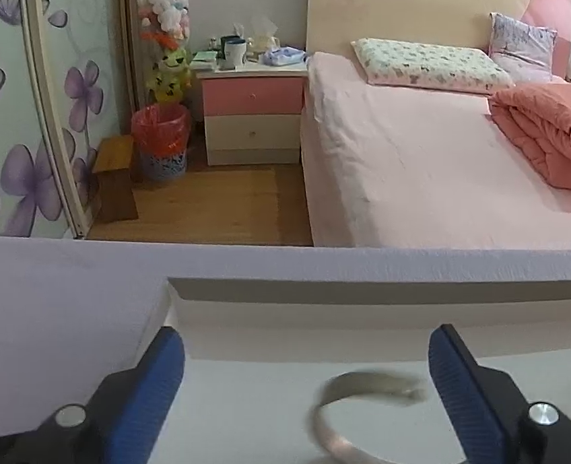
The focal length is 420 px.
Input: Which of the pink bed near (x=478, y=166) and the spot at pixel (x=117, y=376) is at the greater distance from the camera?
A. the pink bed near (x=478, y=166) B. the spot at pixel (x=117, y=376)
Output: A.
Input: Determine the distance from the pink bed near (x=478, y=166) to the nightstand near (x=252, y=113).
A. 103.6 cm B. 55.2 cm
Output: A.
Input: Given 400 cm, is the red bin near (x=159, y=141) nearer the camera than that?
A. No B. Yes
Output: B.
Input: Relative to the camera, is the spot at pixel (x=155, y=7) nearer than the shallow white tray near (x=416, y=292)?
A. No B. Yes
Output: A.
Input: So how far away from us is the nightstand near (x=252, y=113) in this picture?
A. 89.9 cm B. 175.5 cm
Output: B.
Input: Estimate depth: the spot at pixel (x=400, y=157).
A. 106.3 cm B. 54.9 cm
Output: A.
